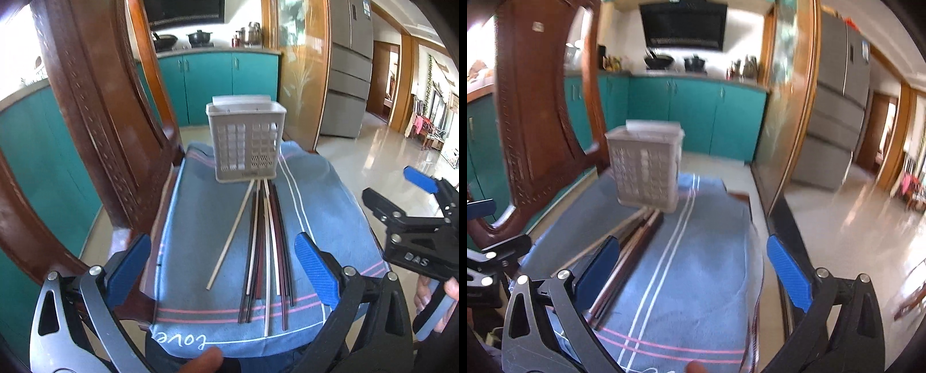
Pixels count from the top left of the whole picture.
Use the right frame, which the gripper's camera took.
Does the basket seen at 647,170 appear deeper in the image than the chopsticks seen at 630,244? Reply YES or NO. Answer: YES
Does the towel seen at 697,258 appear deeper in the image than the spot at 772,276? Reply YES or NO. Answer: NO
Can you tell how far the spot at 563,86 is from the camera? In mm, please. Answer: 242 mm
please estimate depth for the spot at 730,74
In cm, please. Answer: 162.1 cm
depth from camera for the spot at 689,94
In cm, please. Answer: 140.8 cm
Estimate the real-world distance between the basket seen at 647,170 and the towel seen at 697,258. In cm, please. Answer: 18.2 cm
